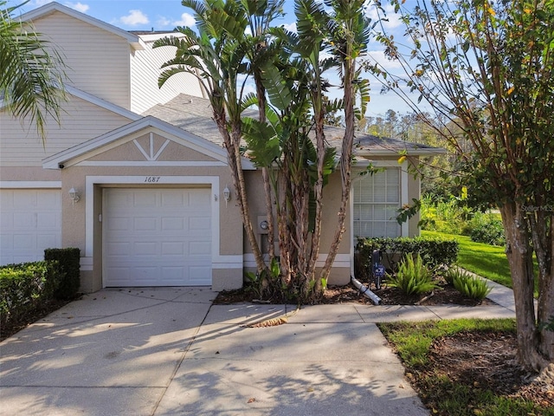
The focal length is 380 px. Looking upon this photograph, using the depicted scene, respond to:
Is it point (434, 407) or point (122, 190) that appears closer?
point (434, 407)

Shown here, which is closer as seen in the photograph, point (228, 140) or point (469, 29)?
point (469, 29)

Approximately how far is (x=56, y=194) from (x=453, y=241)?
9.63 metres

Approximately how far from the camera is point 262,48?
22.2 ft

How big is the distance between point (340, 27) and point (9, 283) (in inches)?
260

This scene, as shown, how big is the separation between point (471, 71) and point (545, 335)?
293 centimetres

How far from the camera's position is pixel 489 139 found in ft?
14.8

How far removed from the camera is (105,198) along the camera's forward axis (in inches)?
334

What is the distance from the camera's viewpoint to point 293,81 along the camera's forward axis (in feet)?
23.4

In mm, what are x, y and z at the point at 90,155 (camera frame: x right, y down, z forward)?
(-3919, -1100, 8039)

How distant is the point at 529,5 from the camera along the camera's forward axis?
3.61 metres

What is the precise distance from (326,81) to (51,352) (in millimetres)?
6039

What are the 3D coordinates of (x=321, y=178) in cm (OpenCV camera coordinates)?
(82, -53, 703)

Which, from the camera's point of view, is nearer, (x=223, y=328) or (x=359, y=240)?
(x=223, y=328)

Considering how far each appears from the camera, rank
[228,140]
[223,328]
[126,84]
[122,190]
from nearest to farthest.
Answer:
1. [223,328]
2. [228,140]
3. [122,190]
4. [126,84]

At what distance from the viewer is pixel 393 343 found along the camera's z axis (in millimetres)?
5160

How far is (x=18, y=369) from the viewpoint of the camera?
4547 mm

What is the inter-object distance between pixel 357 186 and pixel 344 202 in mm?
3293

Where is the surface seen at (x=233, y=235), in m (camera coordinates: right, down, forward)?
(-0.92, 0.57, 8.05)

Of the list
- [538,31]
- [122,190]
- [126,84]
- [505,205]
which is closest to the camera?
[538,31]

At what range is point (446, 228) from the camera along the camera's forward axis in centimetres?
2008

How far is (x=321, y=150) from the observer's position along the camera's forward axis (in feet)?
22.7

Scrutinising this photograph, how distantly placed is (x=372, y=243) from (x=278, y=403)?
580 centimetres
